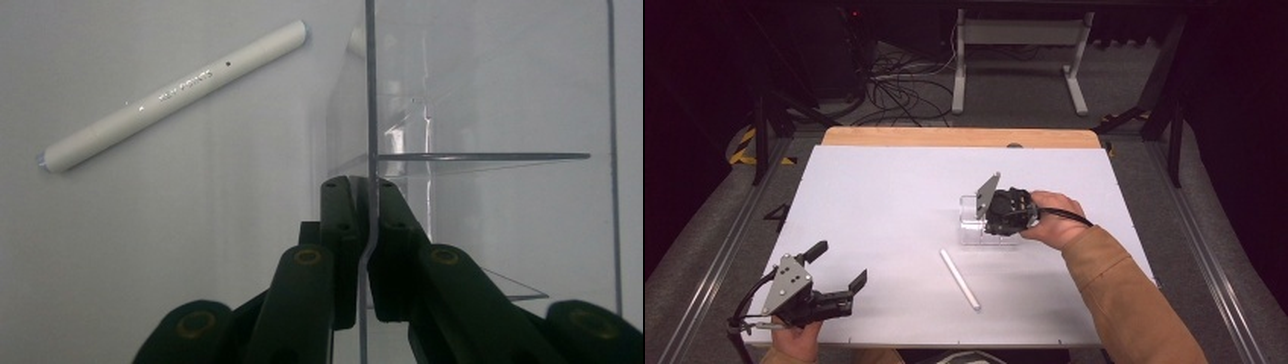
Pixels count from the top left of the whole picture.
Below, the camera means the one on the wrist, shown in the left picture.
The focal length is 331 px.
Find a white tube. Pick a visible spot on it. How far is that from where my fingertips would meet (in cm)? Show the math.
Where the fingertips would meet: at (347, 201), depth ≈ 11.2 cm
White tube: at (173, 94), depth ≈ 16.9 cm
Forward = object depth − fingertip depth = 16.9 − 11.2 = 5.7 cm
Right of the fingertips ≈ -8.5 cm
Down from the fingertips ≈ -5.1 cm
Straight-line distance = √(forward² + right² + down²) = √(5.7² + (-8.5)² + (-5.1)²) = 11.4 cm
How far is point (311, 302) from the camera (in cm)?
5.8
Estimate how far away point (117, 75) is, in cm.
17.1
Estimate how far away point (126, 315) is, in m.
0.17
